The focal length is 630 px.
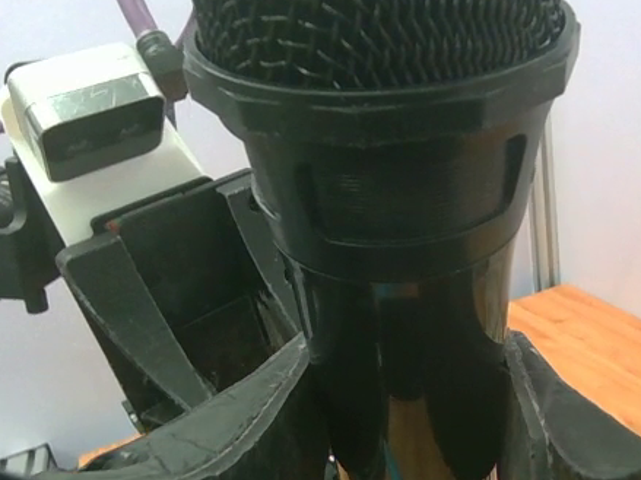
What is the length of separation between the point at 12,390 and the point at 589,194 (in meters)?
0.766

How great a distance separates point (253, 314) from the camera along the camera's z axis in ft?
0.856

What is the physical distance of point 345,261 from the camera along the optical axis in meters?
0.091

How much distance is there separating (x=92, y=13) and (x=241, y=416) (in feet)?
2.310

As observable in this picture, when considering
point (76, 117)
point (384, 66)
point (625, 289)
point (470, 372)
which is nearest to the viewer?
point (384, 66)

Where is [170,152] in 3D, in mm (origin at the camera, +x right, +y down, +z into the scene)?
(-57, -34, 260)

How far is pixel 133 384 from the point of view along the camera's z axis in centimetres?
26.0

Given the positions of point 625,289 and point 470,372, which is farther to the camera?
point 625,289

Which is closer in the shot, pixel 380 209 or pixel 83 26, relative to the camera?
pixel 380 209

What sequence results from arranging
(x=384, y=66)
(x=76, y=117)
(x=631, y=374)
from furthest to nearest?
(x=631, y=374) → (x=76, y=117) → (x=384, y=66)

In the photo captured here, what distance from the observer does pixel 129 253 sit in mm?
243

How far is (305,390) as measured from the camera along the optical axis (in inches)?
4.37

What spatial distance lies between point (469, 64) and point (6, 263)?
307mm

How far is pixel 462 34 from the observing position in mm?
72

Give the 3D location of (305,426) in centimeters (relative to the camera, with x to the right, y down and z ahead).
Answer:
(-0.2, 2.6, 8.9)

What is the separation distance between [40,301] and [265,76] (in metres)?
0.303

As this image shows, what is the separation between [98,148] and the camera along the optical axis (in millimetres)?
237

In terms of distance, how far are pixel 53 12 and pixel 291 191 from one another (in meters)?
0.702

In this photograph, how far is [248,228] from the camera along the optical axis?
0.254 metres

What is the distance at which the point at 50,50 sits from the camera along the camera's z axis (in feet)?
2.318

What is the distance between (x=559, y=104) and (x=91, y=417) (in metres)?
0.739

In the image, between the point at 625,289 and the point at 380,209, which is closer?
the point at 380,209

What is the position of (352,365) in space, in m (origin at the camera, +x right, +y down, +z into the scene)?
(0.006, 0.021, 0.105)
